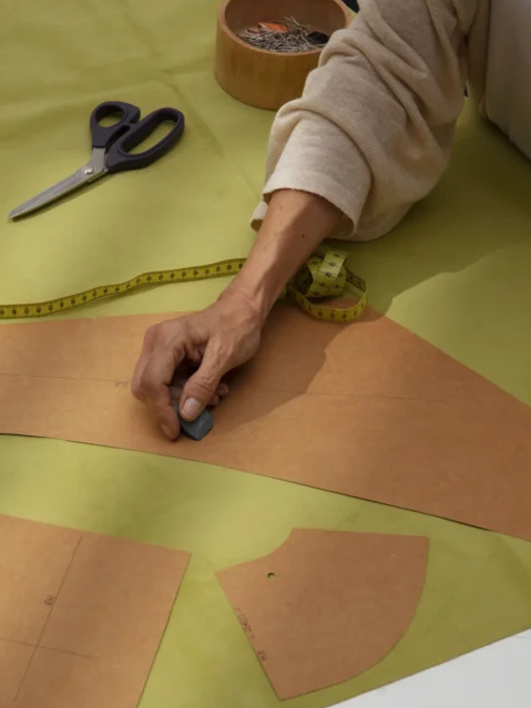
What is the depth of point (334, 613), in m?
1.178
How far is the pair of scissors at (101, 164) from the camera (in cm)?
175.4
